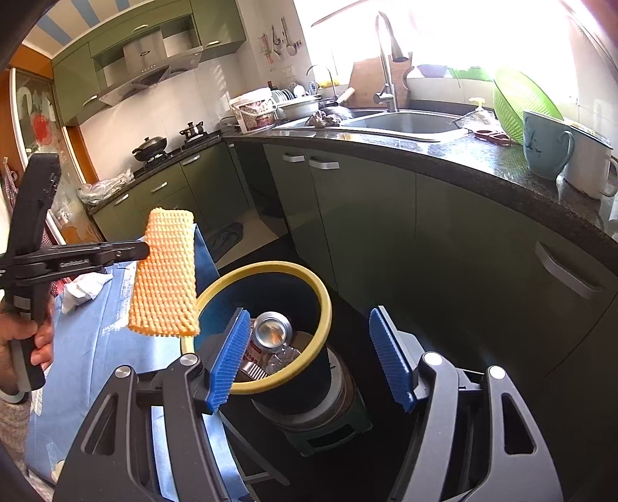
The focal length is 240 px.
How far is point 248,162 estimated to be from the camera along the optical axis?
1.334 metres

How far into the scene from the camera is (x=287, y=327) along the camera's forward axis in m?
0.354

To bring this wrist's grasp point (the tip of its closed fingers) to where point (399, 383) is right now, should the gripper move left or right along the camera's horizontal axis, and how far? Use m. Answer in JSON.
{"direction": "right", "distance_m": 0.032}

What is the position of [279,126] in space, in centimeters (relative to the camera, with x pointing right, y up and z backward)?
(-13.6, 63.9, -105.7)

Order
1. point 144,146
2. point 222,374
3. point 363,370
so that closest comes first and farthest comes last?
point 222,374, point 363,370, point 144,146

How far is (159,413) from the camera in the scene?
0.178 m

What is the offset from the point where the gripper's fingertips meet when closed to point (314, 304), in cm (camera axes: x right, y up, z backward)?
(1.2, -4.0, -23.1)

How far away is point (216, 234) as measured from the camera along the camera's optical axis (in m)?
1.998

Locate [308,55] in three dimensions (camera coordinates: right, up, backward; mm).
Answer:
(15, 1258, -1108)

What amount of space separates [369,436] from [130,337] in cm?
75.8

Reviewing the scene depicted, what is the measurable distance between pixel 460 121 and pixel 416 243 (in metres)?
0.353

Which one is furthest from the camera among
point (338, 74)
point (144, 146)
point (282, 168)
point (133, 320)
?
point (144, 146)

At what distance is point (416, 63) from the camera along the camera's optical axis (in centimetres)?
65.6

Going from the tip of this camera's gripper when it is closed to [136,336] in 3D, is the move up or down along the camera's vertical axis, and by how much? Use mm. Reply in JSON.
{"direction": "down", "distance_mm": 85}

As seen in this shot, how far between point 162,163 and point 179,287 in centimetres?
177.6

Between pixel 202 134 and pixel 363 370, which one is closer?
pixel 363 370

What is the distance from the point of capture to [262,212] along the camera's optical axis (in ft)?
5.488

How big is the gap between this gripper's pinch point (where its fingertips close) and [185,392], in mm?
82

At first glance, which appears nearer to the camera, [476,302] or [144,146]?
[476,302]

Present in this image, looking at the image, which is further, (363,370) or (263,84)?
(263,84)

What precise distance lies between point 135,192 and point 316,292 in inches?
72.13

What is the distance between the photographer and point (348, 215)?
2.165ft

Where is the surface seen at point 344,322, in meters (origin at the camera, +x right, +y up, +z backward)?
(0.166, -0.293, -0.999)

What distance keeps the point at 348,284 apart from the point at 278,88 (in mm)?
1647

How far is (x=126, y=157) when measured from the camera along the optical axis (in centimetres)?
165.7

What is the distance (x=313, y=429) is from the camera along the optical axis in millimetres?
459

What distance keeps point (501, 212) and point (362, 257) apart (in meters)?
0.480
